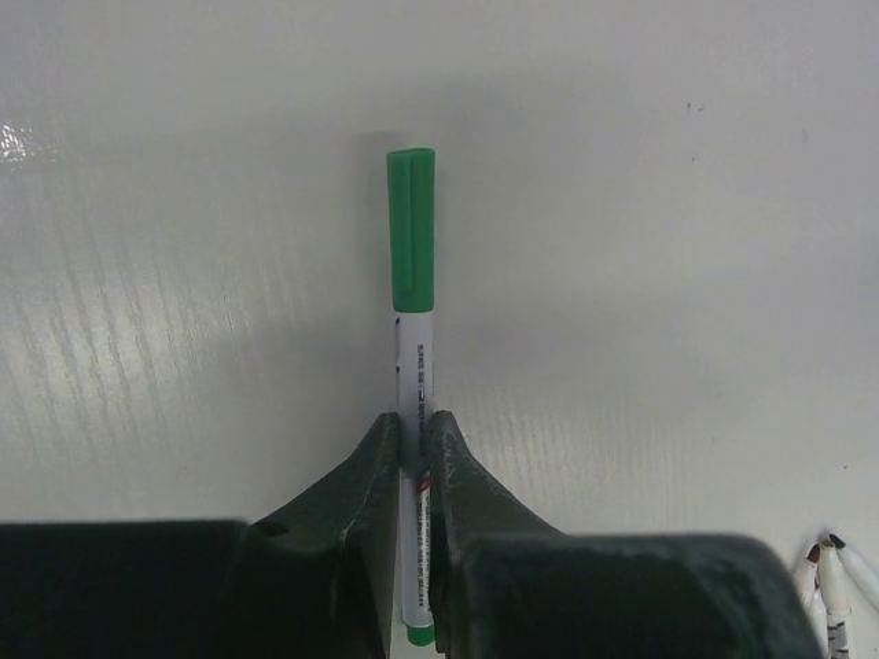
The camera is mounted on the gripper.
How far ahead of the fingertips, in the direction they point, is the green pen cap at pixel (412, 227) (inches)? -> 1.0
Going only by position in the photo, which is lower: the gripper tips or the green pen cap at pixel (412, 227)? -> The gripper tips
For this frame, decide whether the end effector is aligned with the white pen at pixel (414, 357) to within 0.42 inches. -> Nope
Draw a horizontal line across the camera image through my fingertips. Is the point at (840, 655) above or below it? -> Below
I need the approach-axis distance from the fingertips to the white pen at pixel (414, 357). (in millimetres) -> 6
